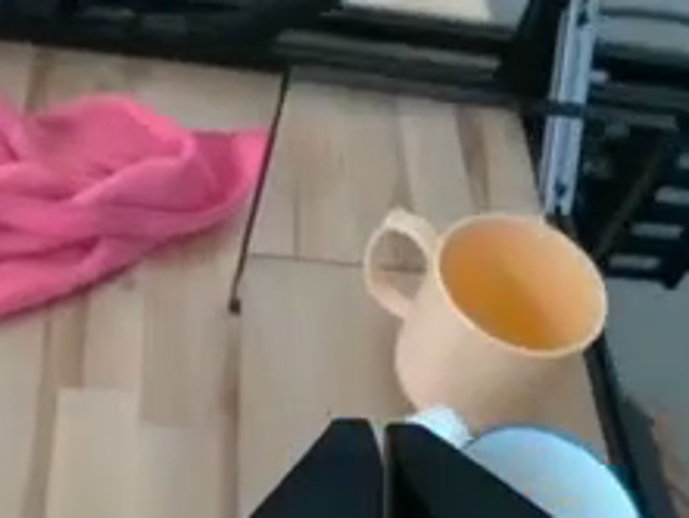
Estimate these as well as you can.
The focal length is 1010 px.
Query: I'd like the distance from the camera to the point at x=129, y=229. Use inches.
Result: 23.4
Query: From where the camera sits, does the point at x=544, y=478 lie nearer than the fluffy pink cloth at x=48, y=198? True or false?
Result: true
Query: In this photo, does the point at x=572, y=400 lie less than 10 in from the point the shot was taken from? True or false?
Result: false
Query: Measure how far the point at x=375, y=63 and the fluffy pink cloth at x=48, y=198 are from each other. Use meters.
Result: 0.288
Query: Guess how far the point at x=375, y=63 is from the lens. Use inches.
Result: 30.1
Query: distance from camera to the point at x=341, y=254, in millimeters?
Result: 655
